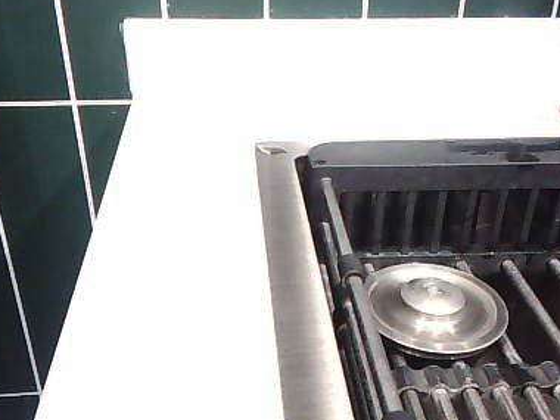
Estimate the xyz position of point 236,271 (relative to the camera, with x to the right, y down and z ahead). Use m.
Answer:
(-0.021, 0.029, 0.314)

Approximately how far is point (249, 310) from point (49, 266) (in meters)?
0.374

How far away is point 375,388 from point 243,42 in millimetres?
341

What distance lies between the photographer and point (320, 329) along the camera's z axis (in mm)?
276

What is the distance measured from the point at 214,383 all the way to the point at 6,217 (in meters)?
0.401

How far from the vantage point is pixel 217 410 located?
0.773 feet

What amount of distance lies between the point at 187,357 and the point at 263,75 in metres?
0.325

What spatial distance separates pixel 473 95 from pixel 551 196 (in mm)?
152

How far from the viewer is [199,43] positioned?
0.526 metres

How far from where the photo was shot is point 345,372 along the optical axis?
0.296 metres

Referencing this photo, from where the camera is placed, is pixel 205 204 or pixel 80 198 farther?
pixel 80 198

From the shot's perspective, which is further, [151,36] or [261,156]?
[151,36]

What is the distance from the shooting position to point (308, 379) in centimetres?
24.8

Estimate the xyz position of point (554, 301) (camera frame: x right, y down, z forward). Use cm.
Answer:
(17.7, 5.9, 42.5)

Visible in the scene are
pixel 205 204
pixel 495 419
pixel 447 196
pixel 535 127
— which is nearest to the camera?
pixel 495 419

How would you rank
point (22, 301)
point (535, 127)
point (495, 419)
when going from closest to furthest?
point (495, 419) < point (535, 127) < point (22, 301)

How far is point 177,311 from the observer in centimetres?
28.7

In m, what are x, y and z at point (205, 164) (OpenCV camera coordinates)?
(-0.047, -0.029, 0.423)

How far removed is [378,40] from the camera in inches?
21.03

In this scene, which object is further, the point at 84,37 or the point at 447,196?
the point at 84,37

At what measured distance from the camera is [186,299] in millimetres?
295

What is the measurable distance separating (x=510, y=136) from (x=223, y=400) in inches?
12.91

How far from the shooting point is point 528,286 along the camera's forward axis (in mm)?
440
